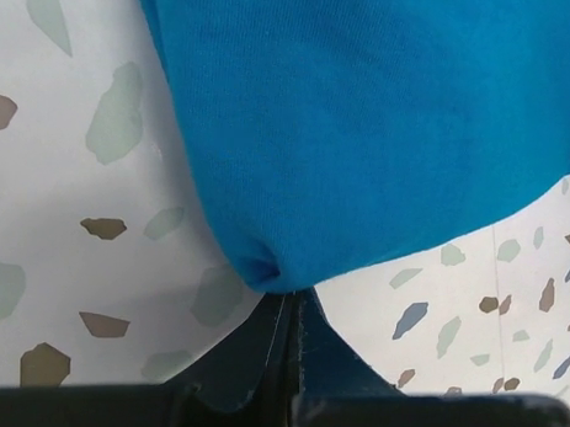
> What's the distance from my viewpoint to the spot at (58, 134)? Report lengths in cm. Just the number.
11
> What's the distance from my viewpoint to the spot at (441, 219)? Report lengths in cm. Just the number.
14
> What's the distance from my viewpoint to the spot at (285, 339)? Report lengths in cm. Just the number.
10
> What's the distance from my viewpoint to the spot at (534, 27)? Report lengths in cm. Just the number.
15
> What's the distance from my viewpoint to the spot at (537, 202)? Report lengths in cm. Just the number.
20
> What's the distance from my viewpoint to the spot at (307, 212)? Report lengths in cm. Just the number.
13
